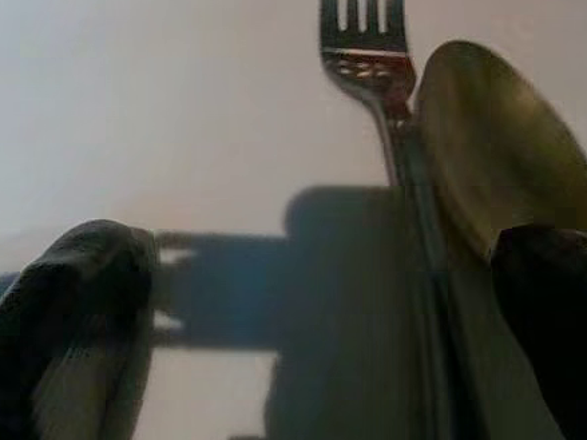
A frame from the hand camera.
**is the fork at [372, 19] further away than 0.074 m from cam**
Yes.

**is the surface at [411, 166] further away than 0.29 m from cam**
No.

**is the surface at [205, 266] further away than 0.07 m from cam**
Yes.

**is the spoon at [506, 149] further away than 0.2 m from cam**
No.

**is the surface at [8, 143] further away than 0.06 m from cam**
Yes.

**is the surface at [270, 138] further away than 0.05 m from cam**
Yes.

